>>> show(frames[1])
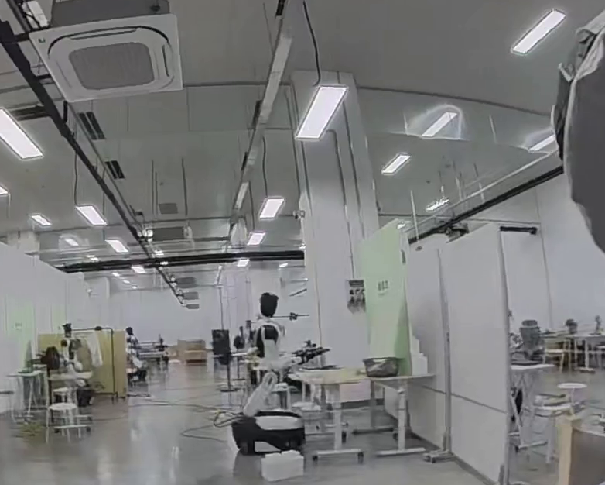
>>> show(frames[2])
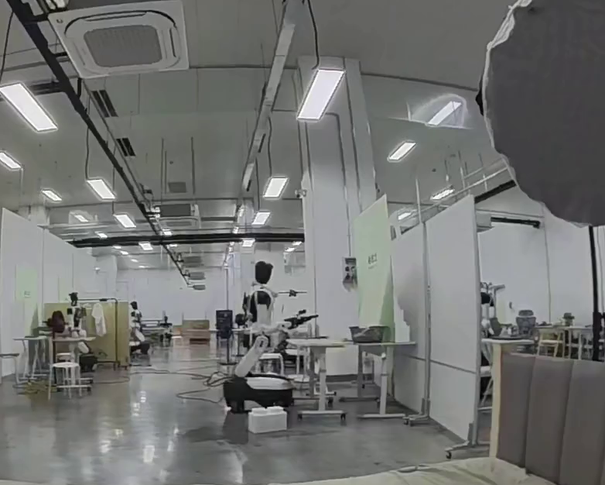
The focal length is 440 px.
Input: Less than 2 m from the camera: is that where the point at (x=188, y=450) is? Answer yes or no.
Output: No
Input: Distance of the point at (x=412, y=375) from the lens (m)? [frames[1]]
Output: About 3.75 m
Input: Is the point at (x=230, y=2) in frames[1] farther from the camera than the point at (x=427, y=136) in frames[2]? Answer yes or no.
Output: No
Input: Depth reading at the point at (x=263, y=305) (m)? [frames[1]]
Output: About 4.30 m
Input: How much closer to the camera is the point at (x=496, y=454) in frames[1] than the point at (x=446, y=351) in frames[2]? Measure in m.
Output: 0.79 m
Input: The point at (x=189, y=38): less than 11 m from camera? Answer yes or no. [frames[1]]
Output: Yes
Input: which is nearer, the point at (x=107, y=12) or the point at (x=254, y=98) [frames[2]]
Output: The point at (x=107, y=12)
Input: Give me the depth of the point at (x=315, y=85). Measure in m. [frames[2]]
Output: About 4.72 m
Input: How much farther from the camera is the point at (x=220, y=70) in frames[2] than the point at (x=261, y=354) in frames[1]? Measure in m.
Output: 2.82 m
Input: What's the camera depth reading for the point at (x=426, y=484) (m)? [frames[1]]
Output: About 2.86 m
